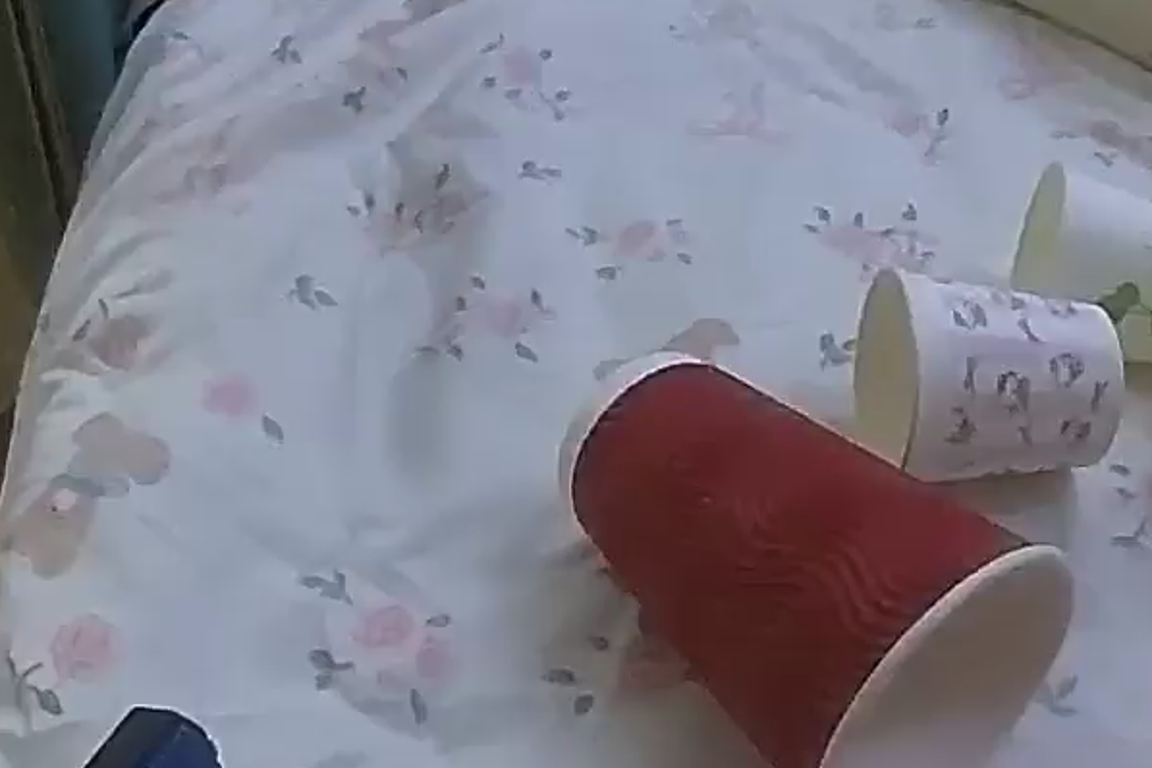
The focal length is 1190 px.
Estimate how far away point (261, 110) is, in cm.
48.1
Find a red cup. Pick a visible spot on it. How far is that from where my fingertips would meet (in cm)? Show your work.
Where the fingertips would meet: pixel (721, 692), depth ≈ 13.1 cm
Red cup: pixel (861, 622), depth ≈ 24.6 cm
Ahead = object depth − fingertip depth = 24.6 − 13.1 = 11.5 cm
Right of the fingertips ≈ 2.9 cm
Down from the fingertips ≈ 1.6 cm
Straight-line distance = √(ahead² + right² + down²) = √(11.5² + 2.9² + 1.6²) = 12.0 cm
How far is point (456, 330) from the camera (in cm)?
41.1
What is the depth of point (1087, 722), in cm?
31.4
